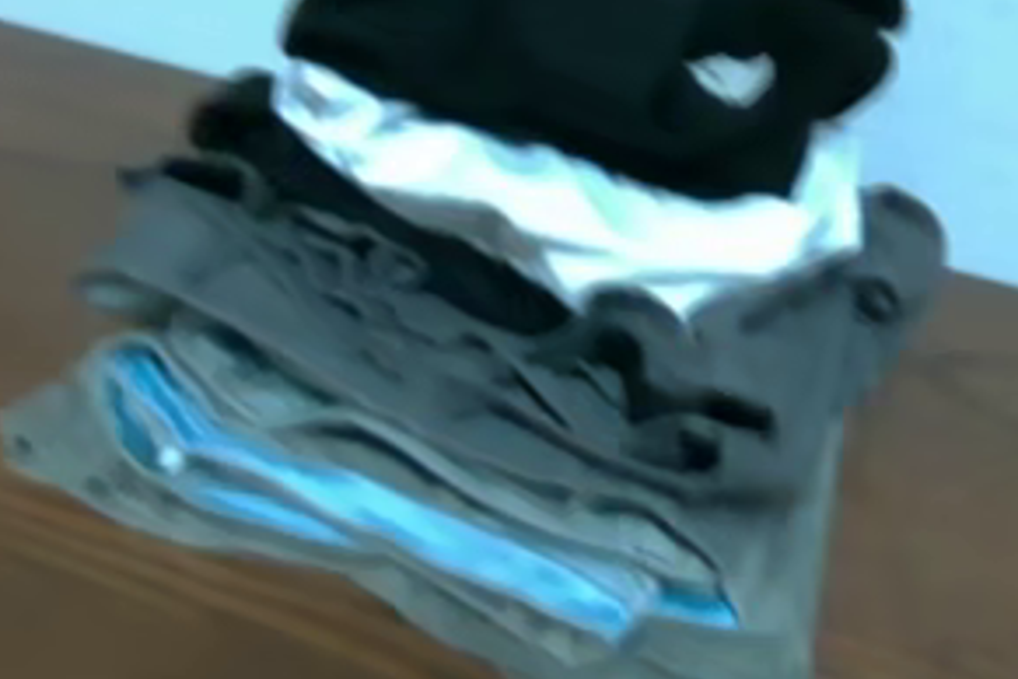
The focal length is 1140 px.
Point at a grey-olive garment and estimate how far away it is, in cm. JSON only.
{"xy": [683, 411], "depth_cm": 34.4}
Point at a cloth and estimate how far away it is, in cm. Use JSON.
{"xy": [592, 229], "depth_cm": 38.0}
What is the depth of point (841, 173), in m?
0.423
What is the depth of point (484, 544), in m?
0.345
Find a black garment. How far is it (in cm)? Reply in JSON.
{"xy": [491, 19], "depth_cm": 40.4}
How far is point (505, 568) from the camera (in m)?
0.341
